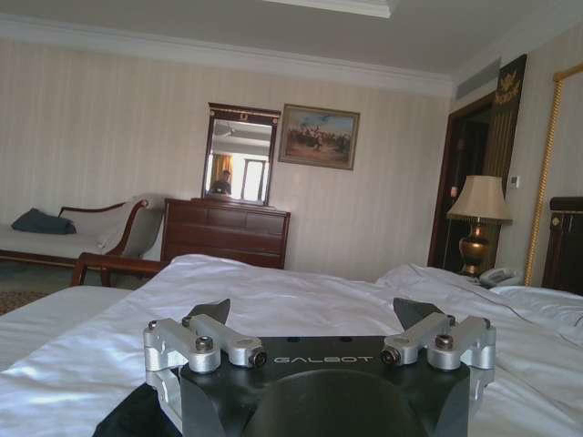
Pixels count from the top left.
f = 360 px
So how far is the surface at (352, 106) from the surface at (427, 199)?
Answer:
Close to 126 cm.
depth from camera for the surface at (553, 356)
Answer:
About 83 cm from the camera.
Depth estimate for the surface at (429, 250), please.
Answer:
Roughly 380 cm from the viewpoint.
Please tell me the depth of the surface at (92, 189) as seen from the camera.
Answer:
I'd say 366 cm.
